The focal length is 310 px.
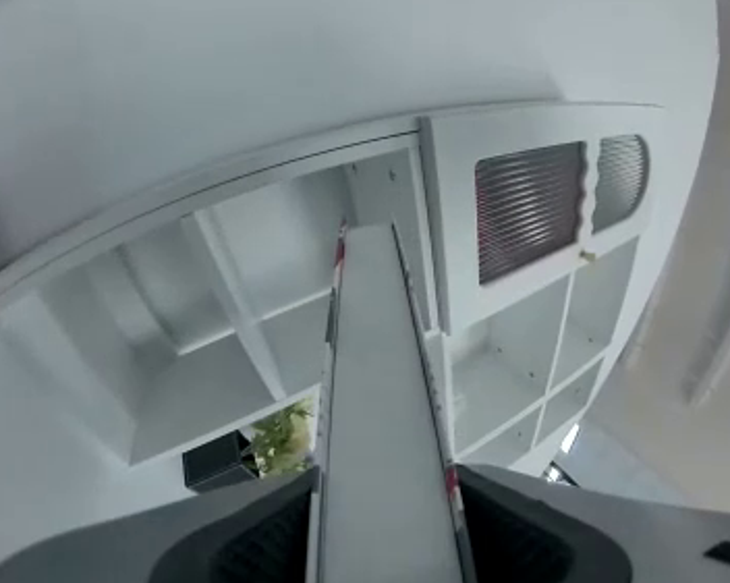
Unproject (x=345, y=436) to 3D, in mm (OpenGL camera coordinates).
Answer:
(-6, -43, -86)

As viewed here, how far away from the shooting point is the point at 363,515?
0.07 metres

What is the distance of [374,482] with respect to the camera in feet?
0.25

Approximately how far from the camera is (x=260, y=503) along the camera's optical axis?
0.06 m

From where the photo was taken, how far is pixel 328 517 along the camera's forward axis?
0.07m

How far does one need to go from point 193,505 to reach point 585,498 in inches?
3.65

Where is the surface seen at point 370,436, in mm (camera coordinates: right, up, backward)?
(1, -42, -85)

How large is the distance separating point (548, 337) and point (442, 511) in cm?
29.0

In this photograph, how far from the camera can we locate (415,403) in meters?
0.09

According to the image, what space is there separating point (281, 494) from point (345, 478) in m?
0.02

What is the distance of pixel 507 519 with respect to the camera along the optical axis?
5.7 centimetres

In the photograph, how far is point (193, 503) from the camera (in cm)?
6.1

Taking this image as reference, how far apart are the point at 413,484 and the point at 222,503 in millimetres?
49

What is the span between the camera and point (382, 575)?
58mm

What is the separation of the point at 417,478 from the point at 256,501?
0.04 m

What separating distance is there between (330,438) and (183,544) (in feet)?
0.16

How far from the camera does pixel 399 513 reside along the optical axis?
0.225 feet

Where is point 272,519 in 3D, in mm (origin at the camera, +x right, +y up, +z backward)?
(-22, -51, -60)
